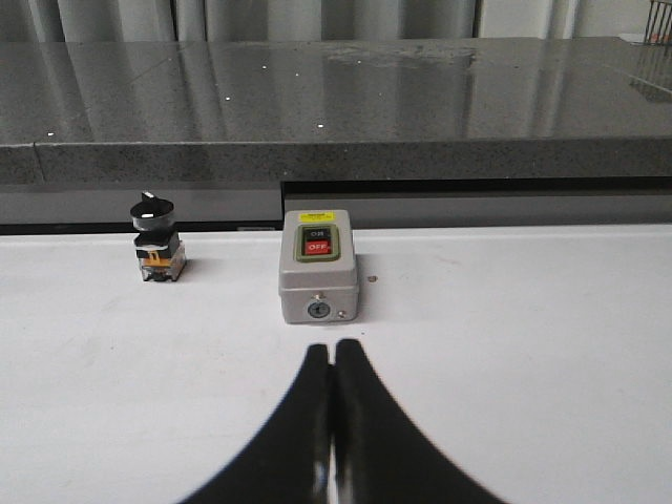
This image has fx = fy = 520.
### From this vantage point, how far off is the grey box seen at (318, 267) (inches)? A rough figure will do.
The grey box seen at (318, 267) sits about 15 inches away.

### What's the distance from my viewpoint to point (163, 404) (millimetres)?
Approximately 328 millimetres.

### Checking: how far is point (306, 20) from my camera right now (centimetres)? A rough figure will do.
I'd estimate 101 centimetres.

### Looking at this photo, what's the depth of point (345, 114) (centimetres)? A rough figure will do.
55 centimetres from the camera.

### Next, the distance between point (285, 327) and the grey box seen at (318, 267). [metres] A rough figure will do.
Just about 0.06 metres.

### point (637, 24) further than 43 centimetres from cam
Yes.

